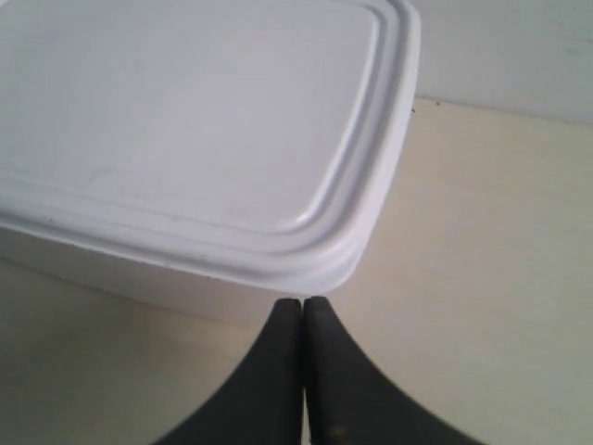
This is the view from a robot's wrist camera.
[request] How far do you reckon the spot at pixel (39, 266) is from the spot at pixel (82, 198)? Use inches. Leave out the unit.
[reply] 2.9
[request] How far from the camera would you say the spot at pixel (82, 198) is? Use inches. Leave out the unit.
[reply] 5.5
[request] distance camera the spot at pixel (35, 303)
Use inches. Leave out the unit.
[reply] 7.3
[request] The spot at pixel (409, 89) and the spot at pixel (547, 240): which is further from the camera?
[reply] spot at pixel (547, 240)
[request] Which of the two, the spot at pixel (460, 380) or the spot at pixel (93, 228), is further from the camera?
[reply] spot at pixel (460, 380)
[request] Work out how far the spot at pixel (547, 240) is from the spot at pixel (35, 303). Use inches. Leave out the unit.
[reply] 8.2
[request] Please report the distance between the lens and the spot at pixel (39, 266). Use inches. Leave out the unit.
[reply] 7.5
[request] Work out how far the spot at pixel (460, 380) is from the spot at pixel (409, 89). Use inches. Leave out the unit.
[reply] 4.0
